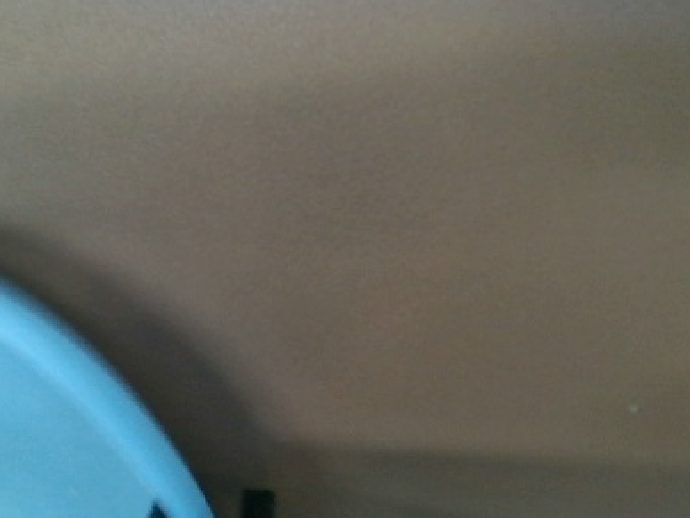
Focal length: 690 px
measured depth of the spot at <301, 145> (inches): 5
camera depth of the spot at <41, 340> (inches): 5
straight-line distance the spot at <32, 404> to the spot at <326, 9> (inches): 5
the spot at <104, 493> distance from viewpoint (inches): 7
excess range of the spot at <32, 404> relative to the spot at <568, 36> (inches): 2
camera-to-spot at <577, 95> distance (inches): 4
the spot at <577, 95> ↔ the spot at <41, 340> distance (inches): 4
the spot at <326, 9> depth value (inches): 5
